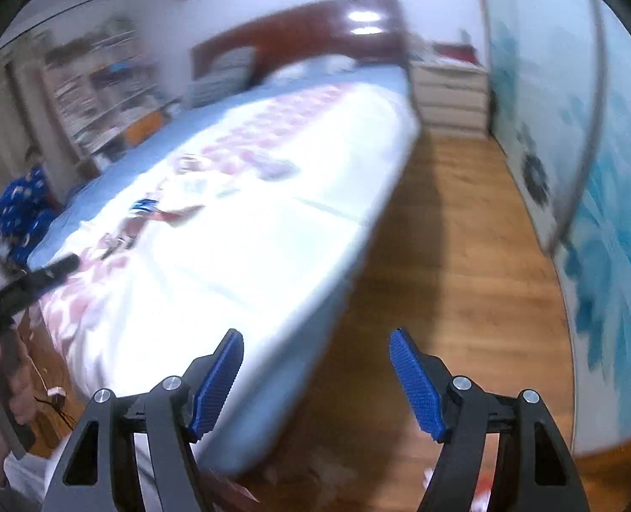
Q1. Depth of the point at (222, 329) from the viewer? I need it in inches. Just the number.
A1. 8

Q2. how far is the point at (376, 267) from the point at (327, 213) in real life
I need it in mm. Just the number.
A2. 614

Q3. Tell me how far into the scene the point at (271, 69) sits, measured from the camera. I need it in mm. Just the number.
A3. 1555

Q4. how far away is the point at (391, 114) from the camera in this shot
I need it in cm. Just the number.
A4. 57

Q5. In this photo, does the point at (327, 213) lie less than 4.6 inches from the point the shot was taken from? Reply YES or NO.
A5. NO

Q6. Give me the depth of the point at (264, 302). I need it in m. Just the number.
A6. 0.21

